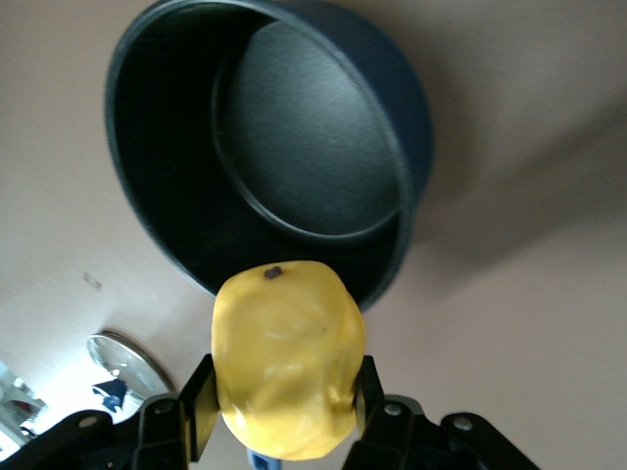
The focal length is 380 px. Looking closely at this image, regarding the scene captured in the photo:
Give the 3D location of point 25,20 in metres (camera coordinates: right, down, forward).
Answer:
(-0.241, -0.180, 0.313)

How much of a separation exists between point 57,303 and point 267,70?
1.759 ft

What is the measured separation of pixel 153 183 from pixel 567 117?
0.231m

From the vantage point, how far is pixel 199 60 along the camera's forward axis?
0.704ft

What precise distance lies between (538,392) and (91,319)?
55.3cm

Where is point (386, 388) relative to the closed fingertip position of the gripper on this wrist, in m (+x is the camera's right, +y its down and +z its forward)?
(0.074, 0.077, 0.176)

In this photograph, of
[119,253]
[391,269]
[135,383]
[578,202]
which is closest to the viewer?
[391,269]

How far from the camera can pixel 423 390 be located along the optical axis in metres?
0.321

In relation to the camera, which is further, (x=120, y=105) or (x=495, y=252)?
(x=495, y=252)

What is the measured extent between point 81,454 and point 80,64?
0.321m

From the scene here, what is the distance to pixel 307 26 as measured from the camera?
0.434 feet

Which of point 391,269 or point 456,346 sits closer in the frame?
point 391,269

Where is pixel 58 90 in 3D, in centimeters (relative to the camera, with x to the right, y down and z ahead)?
(-23.3, -13.2, 33.9)

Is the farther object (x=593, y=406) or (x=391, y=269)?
(x=593, y=406)

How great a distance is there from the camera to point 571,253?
213mm

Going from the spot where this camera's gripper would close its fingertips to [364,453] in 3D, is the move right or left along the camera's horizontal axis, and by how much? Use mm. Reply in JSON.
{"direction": "right", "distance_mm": 22}

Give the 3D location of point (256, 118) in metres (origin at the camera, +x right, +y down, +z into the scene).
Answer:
(-0.039, -0.076, 0.246)

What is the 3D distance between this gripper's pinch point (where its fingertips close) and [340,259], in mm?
107

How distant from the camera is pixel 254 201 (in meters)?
0.279

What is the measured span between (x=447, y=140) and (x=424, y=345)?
0.163 m

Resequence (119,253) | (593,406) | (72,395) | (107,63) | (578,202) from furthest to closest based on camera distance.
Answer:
(72,395)
(119,253)
(107,63)
(593,406)
(578,202)

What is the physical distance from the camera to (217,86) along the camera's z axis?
0.793 ft

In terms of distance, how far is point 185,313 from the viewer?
424mm

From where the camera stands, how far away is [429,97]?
0.206 m

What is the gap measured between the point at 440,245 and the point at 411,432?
161 mm

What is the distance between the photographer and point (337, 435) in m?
0.143

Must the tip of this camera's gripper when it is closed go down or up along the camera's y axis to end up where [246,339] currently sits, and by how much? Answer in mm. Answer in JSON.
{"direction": "up", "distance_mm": 24}
